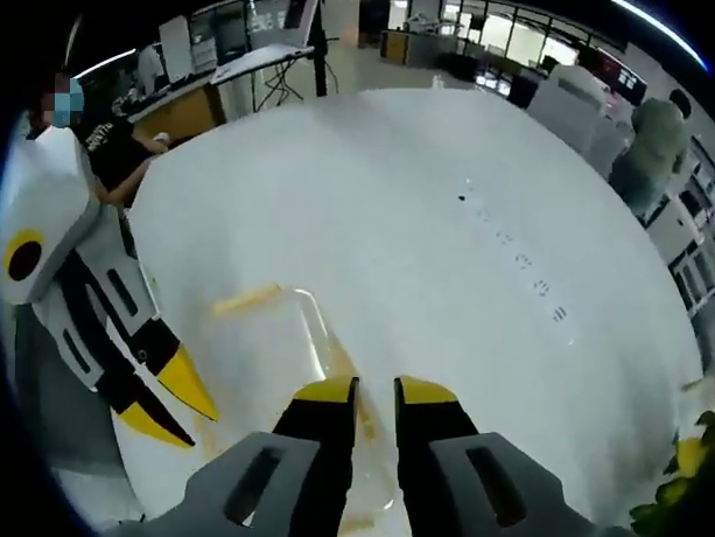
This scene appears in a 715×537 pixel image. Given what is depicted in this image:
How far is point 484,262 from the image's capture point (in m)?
0.266

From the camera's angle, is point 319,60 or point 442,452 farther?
point 319,60

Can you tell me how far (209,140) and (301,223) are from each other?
16.34 inches

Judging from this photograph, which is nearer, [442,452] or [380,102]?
[442,452]

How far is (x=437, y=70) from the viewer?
3266 millimetres

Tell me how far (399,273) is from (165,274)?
1.022ft

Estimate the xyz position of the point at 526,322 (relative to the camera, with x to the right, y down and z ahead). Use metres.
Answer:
(0.187, 0.061, 0.223)

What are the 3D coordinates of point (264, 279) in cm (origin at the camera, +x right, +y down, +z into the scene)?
(-10.3, 1.2, 25.9)

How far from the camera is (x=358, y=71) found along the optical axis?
2870 mm

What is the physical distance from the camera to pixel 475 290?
0.248m

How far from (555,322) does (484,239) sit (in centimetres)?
14.1

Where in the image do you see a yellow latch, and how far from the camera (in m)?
(246,300), 0.246 m

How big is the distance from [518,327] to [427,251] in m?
0.136

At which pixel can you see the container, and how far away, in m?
(268, 370), 0.208 m

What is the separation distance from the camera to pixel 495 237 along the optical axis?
0.939ft

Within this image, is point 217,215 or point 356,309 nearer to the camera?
point 356,309

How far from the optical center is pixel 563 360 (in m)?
0.195

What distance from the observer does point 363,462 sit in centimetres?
16.3

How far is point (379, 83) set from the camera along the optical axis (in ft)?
8.450
